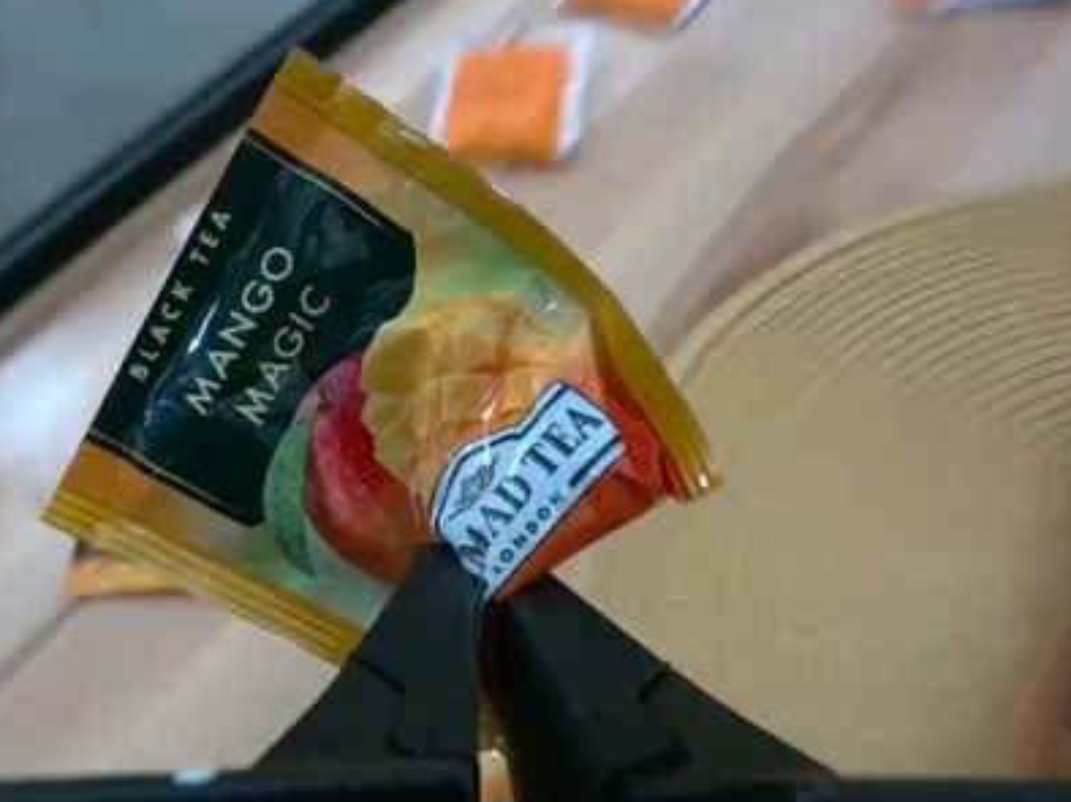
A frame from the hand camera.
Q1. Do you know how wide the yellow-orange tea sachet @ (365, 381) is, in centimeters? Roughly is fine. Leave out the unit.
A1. 6

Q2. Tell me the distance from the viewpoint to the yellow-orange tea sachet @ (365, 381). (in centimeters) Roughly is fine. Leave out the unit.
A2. 11

